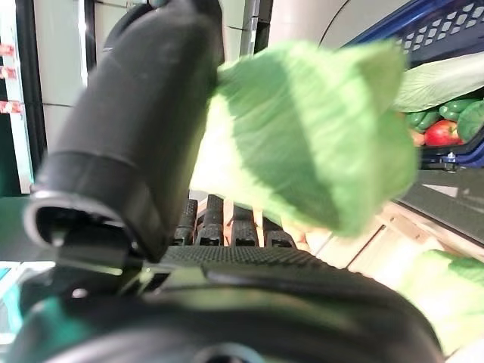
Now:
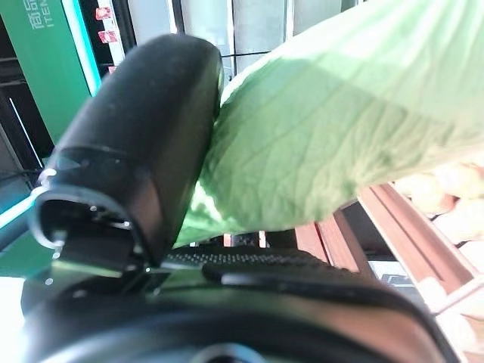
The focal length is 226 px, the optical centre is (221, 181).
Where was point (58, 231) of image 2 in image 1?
on the gripper
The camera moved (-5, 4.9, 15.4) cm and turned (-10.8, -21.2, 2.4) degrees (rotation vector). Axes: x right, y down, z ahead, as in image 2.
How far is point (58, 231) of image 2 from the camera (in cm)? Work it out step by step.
Same point in image 1: it moves with the camera, so can't triangulate
Estimated depth ≈ 5.6 cm
